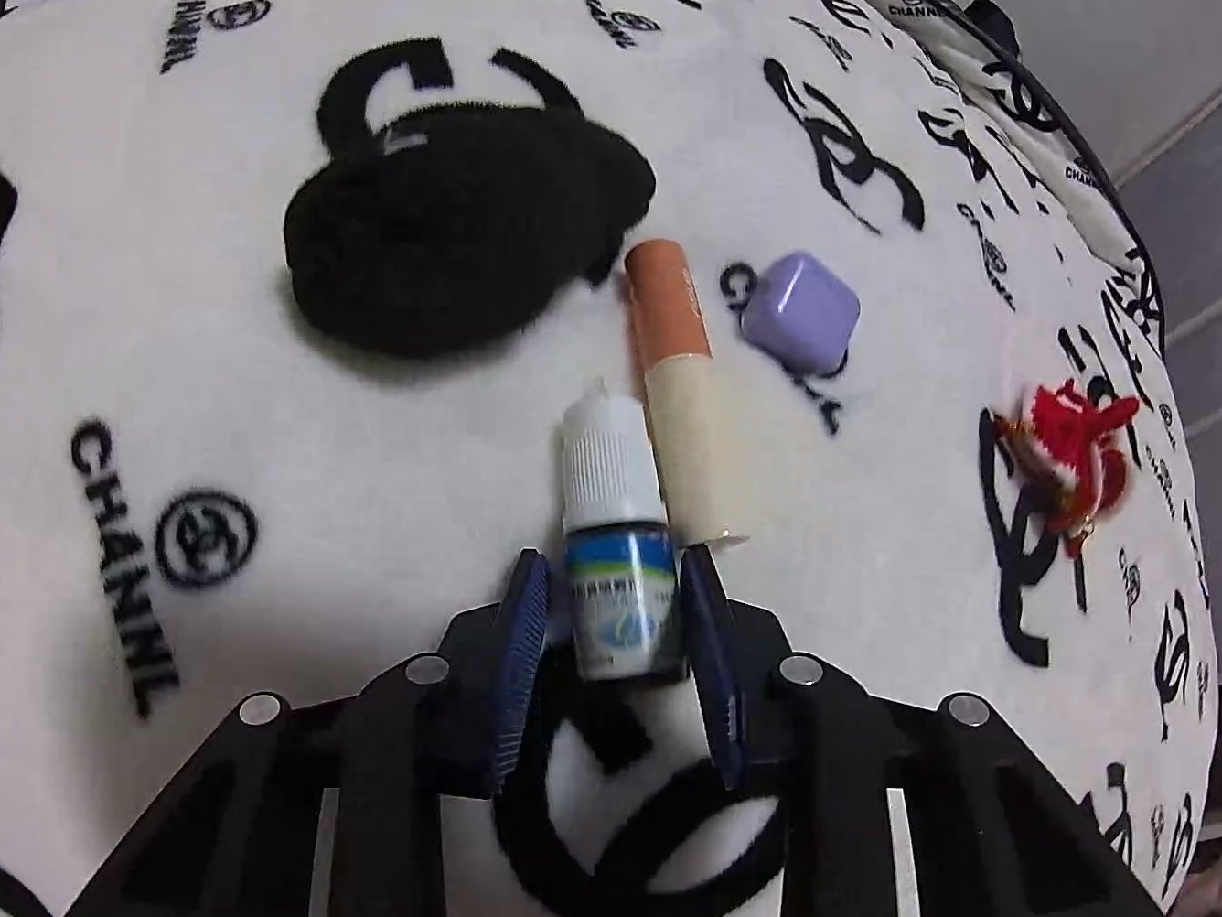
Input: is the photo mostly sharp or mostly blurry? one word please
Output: sharp
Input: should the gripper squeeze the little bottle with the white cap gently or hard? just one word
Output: gently
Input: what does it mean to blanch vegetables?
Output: boil briefly, then chill in ice water
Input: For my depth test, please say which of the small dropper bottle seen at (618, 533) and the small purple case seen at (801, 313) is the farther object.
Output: small purple case
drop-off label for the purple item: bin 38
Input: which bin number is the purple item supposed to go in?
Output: it should go in bin 38.
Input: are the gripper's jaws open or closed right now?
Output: the jaws are partly open, with the small bottle between them.
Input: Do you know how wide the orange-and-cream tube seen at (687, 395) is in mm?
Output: 19
